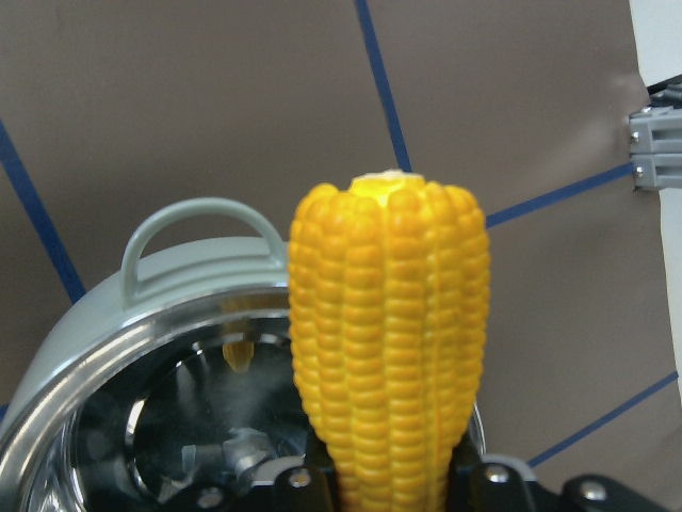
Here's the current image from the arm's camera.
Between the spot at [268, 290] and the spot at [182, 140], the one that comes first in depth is the spot at [268, 290].
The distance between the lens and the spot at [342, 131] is 34.8 cm.
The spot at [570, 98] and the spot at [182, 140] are 31.1 cm apart.
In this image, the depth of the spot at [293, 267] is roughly 11.9 cm.
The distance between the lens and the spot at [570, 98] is 40.9 cm.
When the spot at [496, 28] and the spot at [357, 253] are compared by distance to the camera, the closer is the spot at [357, 253].
